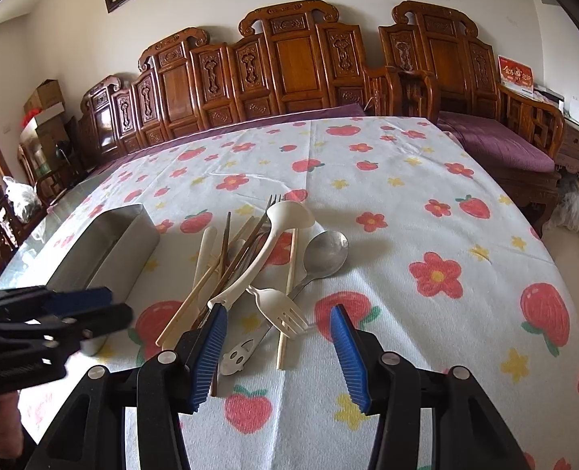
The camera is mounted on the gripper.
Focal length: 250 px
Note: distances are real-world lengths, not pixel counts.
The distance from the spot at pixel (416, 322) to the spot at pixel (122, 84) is 1.96 m.
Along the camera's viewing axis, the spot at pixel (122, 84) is 1.19 m out.
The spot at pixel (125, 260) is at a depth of 0.25 m.
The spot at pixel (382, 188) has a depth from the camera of 0.32 m.
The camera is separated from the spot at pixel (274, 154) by 0.47 m.
